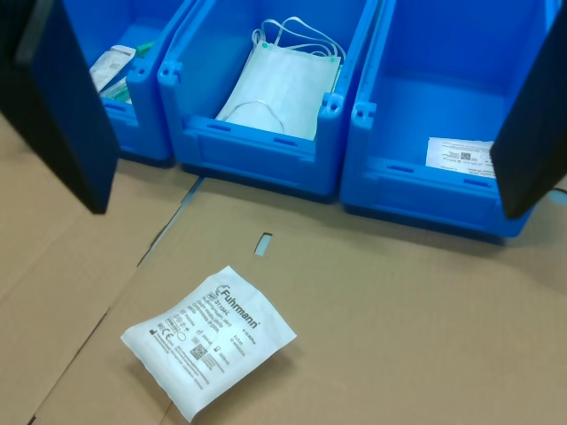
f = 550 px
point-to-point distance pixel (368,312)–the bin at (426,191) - 10.8 cm
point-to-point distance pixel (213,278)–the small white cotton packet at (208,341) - 5.0 cm
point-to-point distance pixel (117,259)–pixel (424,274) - 24.1 cm
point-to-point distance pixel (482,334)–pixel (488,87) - 30.4 cm
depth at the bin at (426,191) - 43.4 cm
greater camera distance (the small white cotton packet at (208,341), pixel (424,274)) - pixel (424,274)
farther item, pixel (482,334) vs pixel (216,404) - pixel (482,334)
